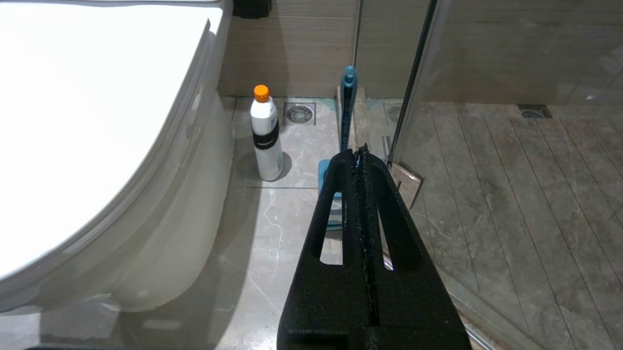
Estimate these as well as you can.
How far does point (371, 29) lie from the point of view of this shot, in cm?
Around 83.3cm.
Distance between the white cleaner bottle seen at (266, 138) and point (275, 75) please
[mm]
About 298mm.
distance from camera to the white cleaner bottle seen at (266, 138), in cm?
I'd say 76.7cm.
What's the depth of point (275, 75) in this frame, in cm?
Its depth is about 98.9cm.
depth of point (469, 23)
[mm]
340mm or so.
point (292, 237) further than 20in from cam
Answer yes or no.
yes
